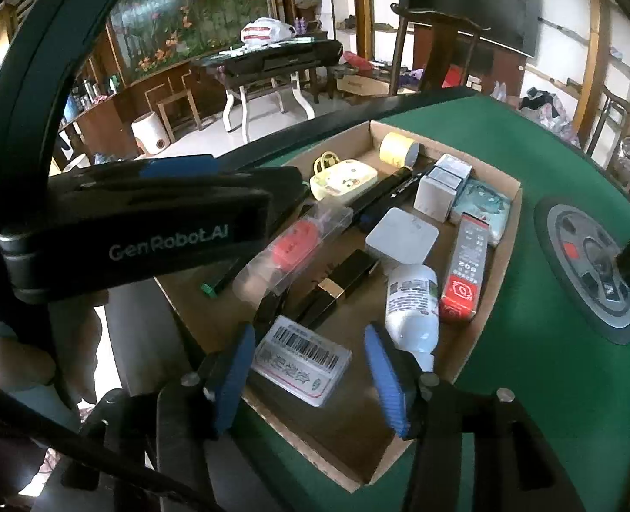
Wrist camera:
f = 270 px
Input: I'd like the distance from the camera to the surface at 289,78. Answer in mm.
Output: Looks like 1703 millimeters.
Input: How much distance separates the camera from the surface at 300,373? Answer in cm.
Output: Depth: 12.3 centimeters.
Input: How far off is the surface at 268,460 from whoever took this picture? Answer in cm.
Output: Roughly 12.5 centimeters.
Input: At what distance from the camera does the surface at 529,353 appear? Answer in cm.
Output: Close to 14.7 centimeters.
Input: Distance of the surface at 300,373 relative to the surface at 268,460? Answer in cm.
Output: Roughly 6.8 centimeters in a straight line.
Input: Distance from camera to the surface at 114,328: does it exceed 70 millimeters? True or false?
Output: true
